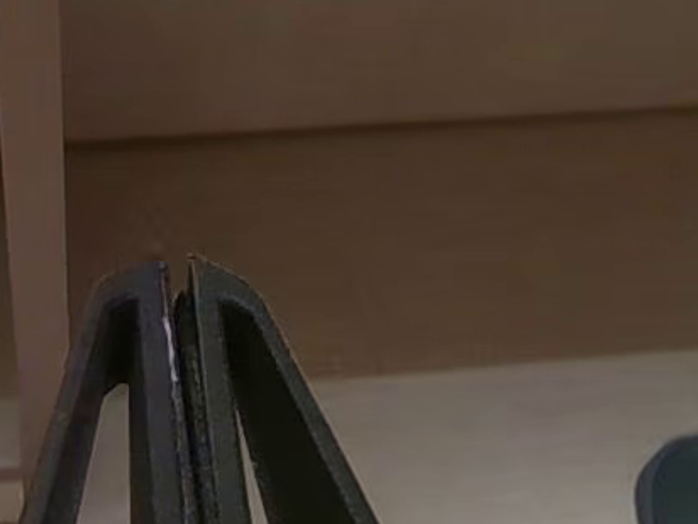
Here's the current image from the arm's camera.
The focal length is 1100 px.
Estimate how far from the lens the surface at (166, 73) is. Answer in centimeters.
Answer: 124.5
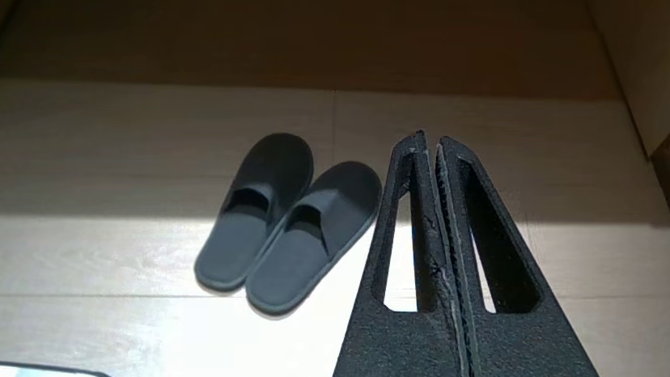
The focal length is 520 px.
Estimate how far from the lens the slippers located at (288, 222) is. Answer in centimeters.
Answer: 78.5
